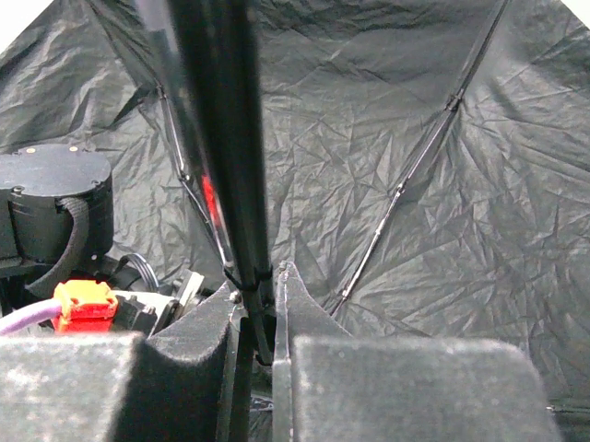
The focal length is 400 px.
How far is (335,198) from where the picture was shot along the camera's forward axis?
0.407 m

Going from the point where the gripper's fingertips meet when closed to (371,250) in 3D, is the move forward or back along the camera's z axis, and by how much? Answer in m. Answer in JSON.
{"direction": "forward", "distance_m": 0.241}

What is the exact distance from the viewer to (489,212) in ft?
1.300

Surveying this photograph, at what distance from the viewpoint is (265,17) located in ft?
1.426

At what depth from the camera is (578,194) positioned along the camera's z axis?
395 millimetres

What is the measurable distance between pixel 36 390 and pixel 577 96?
49.9 cm

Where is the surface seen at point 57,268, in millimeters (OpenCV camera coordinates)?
(-127, 25, 209)

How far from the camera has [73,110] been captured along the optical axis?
0.477 metres

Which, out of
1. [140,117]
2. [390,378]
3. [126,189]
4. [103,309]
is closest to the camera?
[390,378]

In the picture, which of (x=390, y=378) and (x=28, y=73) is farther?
(x=28, y=73)

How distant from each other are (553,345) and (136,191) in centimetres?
41.7

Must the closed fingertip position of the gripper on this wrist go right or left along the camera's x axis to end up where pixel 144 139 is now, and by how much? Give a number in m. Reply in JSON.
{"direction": "left", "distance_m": 0.165}

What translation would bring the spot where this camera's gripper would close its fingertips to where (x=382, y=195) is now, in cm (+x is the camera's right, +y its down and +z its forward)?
(9.8, -4.4, 25.8)

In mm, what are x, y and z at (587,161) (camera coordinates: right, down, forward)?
(296, -60, 410)

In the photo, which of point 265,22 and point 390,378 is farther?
point 265,22

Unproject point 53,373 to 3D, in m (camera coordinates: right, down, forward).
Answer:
(-0.020, 0.012, 0.032)

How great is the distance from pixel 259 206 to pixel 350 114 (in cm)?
39.3

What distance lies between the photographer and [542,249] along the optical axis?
1.247 ft

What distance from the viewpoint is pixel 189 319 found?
0.090 m

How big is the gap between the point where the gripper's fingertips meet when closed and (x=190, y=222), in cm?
26.3

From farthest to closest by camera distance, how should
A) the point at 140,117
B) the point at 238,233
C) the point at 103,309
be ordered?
1. the point at 140,117
2. the point at 103,309
3. the point at 238,233

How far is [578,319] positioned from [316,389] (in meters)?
0.409

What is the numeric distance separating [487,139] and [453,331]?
204mm

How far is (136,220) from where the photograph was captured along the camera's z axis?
1.303ft

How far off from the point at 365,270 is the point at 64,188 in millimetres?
270

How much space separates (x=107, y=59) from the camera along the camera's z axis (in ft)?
1.525

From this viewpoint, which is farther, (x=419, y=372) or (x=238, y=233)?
(x=238, y=233)
